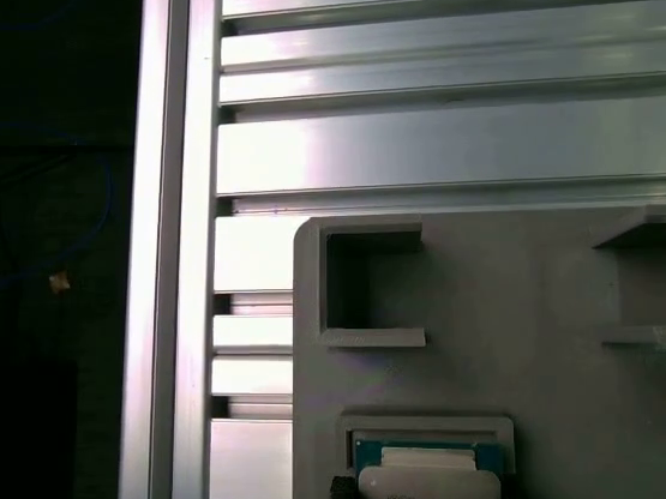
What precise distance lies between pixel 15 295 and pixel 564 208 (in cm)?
129.7

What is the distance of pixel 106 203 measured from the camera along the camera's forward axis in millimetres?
1155

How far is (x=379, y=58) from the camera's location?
19.6 centimetres

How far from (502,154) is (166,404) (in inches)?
6.46

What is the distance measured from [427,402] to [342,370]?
32 millimetres

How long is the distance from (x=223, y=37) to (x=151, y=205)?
7.9 cm

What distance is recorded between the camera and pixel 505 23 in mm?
190

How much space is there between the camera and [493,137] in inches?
7.19

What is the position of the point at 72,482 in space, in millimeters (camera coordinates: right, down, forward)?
(-580, 521, 1047)

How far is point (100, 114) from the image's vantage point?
119.2 cm

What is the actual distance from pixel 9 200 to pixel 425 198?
4.316 ft

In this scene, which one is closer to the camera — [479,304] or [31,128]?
[479,304]

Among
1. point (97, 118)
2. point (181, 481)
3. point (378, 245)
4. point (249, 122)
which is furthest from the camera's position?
point (97, 118)

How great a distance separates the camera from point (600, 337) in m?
0.158

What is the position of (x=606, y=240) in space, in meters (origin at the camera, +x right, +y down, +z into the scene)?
(0.091, -0.003, 0.154)

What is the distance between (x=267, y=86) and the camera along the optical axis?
0.202 metres

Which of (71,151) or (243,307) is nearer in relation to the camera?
(243,307)

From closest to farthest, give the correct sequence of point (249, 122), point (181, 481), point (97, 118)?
point (181, 481), point (249, 122), point (97, 118)

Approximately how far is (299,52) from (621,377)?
6.89 inches

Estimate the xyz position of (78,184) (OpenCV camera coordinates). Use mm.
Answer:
(-620, -159, 1175)

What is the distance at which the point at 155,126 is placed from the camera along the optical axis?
0.672ft

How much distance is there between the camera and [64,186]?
1.181 meters
